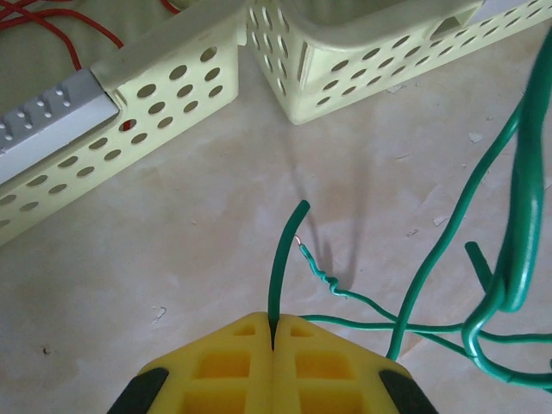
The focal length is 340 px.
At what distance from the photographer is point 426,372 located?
166 millimetres

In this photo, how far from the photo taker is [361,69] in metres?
0.151

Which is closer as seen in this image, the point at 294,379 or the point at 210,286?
the point at 294,379

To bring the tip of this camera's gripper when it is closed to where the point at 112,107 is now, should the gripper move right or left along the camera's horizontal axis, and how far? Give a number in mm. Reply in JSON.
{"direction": "left", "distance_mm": 52}

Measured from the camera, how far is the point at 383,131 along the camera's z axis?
7.55 inches

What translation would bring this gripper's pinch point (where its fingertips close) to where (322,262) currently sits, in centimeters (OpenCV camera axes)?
(2.6, -0.7, 8.2)

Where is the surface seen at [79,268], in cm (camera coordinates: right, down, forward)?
(-9.7, 3.0, 17.2)

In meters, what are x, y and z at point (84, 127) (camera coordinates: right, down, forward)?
(-0.061, -0.027, 0.110)

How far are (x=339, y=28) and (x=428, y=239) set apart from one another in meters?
0.120

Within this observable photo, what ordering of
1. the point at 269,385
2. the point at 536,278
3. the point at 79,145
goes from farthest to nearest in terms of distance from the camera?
the point at 536,278 > the point at 79,145 > the point at 269,385

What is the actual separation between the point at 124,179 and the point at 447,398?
0.198 metres

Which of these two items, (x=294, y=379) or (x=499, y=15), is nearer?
(x=294, y=379)

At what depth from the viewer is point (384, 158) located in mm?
188

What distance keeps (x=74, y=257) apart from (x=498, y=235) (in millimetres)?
224

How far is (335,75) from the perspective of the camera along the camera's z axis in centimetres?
14.5

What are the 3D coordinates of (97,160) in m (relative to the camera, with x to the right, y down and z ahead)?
(-0.080, -0.023, 0.156)

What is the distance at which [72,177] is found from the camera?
0.154m

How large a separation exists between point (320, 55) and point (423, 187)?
101mm

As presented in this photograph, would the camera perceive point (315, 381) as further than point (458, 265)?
No

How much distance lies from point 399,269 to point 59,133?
161mm

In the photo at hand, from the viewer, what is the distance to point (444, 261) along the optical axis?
7.00 inches

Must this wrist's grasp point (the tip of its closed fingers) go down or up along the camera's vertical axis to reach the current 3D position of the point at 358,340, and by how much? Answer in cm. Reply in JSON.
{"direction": "down", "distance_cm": 3.1}

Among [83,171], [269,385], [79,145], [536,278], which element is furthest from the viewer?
[536,278]

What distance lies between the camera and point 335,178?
18.5 cm

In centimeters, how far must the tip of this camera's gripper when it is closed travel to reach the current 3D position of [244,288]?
8.0

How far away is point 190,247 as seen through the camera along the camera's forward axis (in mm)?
176

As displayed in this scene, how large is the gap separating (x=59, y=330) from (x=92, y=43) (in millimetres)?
158
